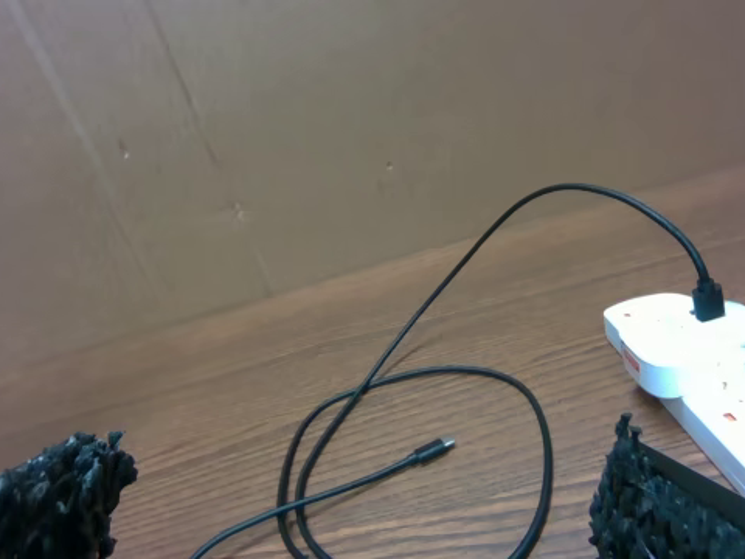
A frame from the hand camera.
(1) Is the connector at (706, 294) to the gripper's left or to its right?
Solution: right
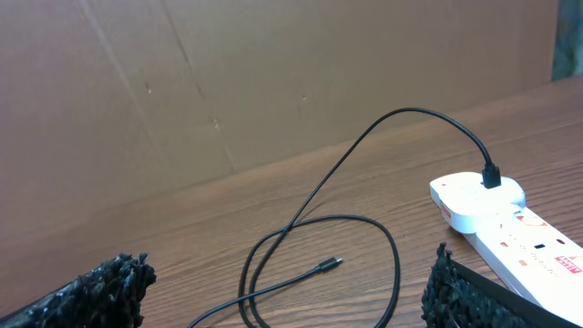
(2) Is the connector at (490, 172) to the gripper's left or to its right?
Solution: right
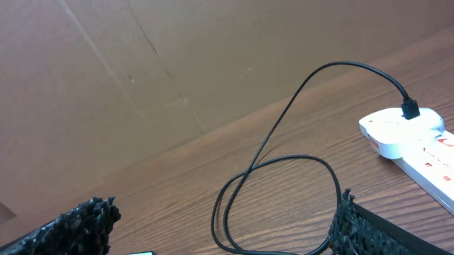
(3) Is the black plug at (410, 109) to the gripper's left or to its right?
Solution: right
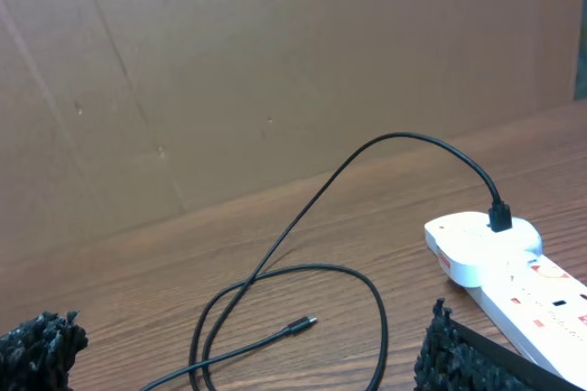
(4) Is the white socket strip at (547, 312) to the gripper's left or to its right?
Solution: right
